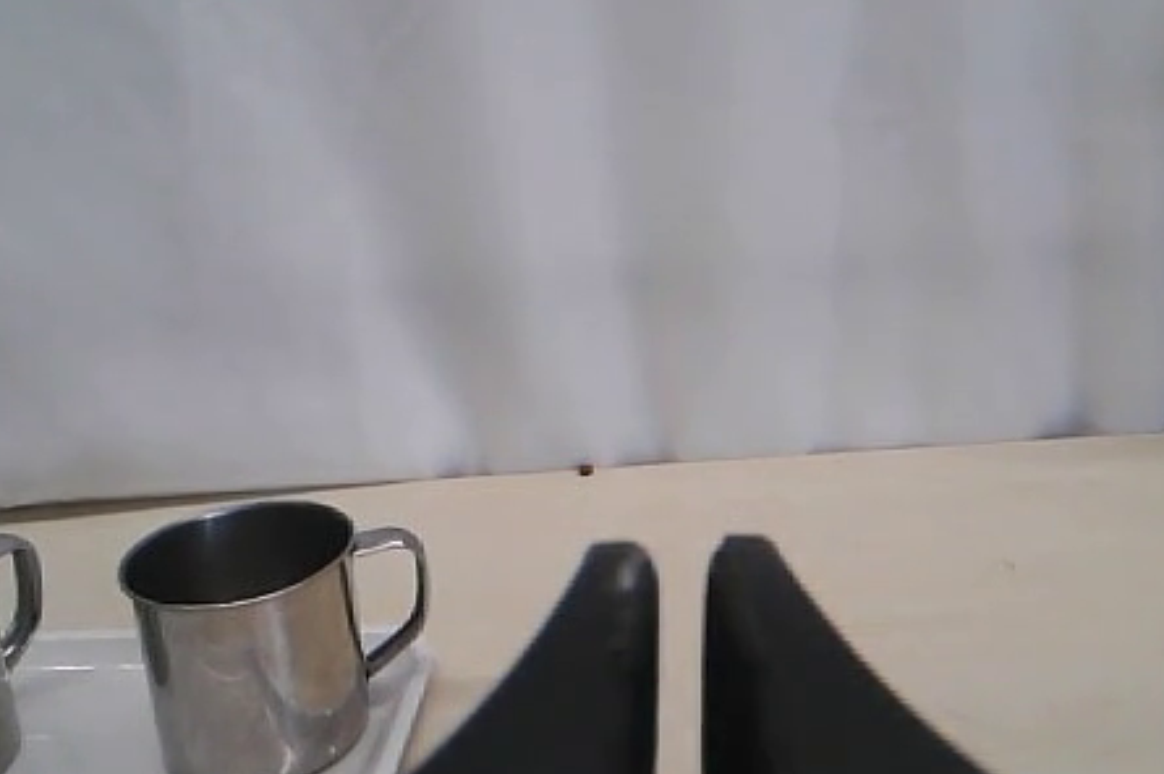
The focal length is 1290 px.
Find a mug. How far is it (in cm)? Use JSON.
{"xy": [257, 665], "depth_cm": 45.7}
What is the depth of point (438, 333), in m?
0.692
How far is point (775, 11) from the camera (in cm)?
64.6
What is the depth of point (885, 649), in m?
0.541
